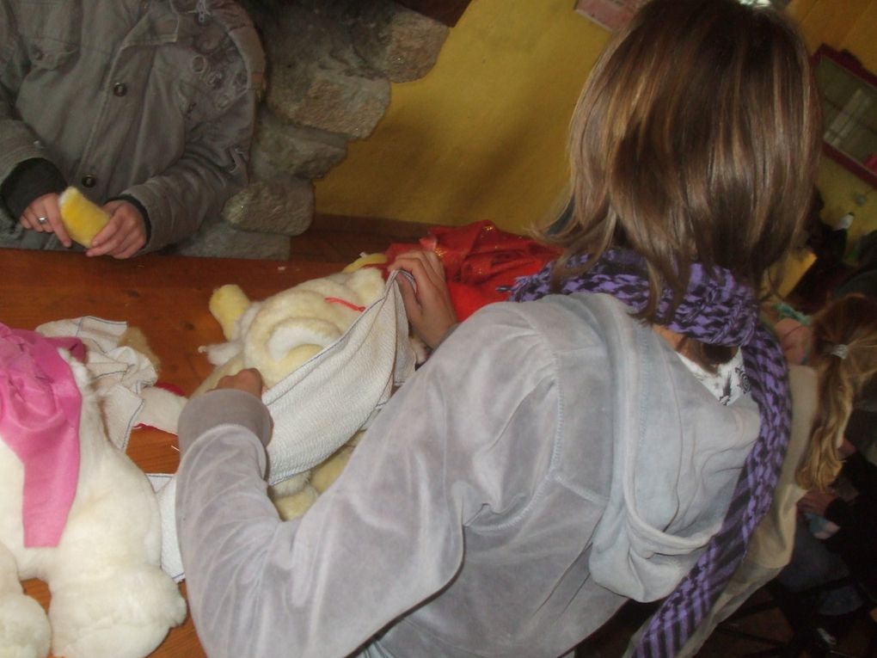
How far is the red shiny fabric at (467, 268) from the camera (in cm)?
133.9
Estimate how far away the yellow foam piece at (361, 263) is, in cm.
128.1
